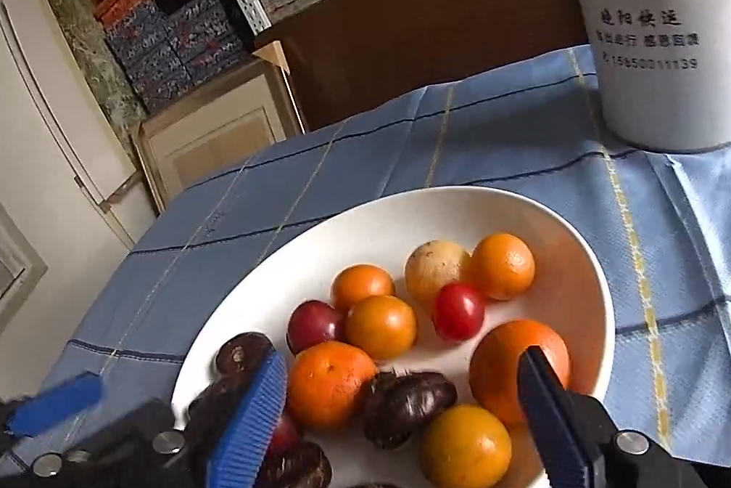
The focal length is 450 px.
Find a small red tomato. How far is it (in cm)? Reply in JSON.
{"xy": [458, 308], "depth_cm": 22.5}
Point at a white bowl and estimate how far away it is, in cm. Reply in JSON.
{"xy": [567, 295], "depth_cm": 21.5}
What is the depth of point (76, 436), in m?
0.304
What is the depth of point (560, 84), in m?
0.443
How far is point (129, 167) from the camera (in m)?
1.351
